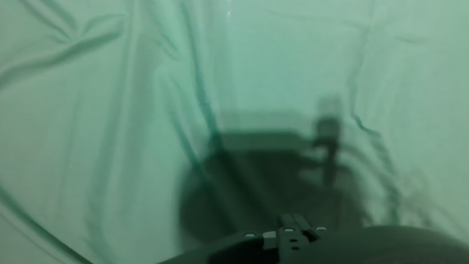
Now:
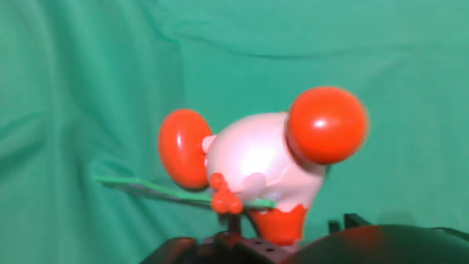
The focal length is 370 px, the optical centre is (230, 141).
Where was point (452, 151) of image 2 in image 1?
[360, 98]
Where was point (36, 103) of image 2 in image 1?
[114, 7]
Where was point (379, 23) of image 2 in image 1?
[344, 3]
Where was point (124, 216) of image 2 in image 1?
[158, 91]
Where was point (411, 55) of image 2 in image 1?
[357, 31]
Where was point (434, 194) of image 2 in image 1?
[340, 120]
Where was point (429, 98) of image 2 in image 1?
[358, 62]
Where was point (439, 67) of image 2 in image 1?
[373, 43]
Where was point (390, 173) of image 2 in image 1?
[319, 102]
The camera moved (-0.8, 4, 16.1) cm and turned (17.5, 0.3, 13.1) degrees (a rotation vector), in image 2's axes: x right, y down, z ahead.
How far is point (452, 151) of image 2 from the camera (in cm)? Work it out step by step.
Same point in image 1: (360, 98)
Lens distortion: small
Corrected for the turn = (360, 98) rotated by (-17.5, -0.3, -13.1) degrees = (358, 183)
Disparity in x = 358 − 452 = -94 px
Pixels from centre = 358 − 230 = 128 px
Depth = (focal length × move right − pixels from centre × move ahead) ÷ disparity = (370 × (-0.8) − 128 × 16.1) ÷ (-94) = (-296 − 2060.8) ÷ (-94) = -2356.8 ÷ (-94) = 25.1 cm
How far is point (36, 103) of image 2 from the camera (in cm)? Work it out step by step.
Same point in image 1: (114, 7)
Lens distortion: small
Corrected for the turn = (114, 7) rotated by (-17.5, -0.3, -13.1) degrees = (104, 152)
Disparity in x = 104 − 36 = 68 px
Pixels from centre = 104 − 230 = -126 px
Depth = (focal length × move right − pixels from centre × move ahead) ÷ disparity = (370 × (-0.8) − (-126) × 16.1) ÷ 68 = (-296 − (-2028.6)) ÷ 68 = 1732.6 ÷ 68 = 25.5 cm
